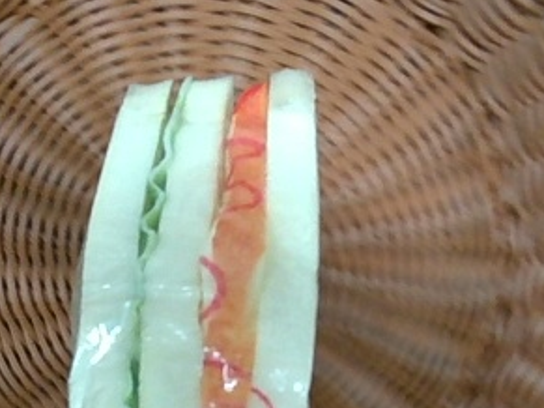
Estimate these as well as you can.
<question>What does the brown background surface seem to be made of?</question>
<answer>It seems to be made of woven wicker or a similar material.</answer>
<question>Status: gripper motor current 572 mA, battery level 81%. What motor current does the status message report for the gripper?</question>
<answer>572 mA</answer>
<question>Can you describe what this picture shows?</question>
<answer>A layered sandwich with white bread and green and orange-red fillings, in clear wrapping, lies on a brown woven surface.</answer>
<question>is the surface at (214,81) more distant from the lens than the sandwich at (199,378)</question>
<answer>yes</answer>
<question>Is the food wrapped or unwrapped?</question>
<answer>Wrapped in clear plastic</answer>
